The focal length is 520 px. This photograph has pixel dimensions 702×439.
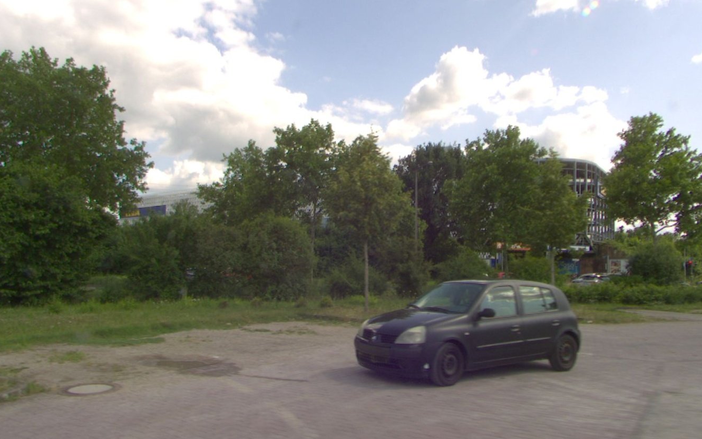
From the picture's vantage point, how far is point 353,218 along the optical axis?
684 inches

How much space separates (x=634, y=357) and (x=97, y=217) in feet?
64.6

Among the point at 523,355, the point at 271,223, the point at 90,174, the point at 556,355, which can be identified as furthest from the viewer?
the point at 90,174

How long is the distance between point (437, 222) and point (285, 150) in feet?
114

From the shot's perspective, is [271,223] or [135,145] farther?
[135,145]

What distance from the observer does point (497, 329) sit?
23.8 feet

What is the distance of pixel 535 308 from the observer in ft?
27.5

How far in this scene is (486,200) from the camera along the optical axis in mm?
36372

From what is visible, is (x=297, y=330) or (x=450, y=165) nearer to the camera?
(x=297, y=330)

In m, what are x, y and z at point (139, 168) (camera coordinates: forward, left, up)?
(31.16, 12.66, 2.89)

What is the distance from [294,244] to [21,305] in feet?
37.4

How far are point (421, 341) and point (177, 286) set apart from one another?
1651cm

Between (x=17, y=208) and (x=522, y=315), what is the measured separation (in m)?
18.1

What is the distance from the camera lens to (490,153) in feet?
119

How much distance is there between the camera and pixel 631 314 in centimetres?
2009

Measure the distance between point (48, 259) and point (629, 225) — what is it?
1591 inches

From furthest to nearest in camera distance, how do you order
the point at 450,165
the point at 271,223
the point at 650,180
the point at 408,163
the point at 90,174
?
1. the point at 408,163
2. the point at 450,165
3. the point at 650,180
4. the point at 90,174
5. the point at 271,223

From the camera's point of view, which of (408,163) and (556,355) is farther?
(408,163)

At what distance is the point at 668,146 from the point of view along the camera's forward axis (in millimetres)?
43785

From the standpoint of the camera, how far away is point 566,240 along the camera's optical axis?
61.9 ft

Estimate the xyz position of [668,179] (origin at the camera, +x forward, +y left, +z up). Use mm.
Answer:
(41723, -25122, 2990)

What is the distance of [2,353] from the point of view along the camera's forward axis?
876cm

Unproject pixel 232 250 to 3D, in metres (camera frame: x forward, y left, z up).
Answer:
(22.72, 5.23, -1.33)
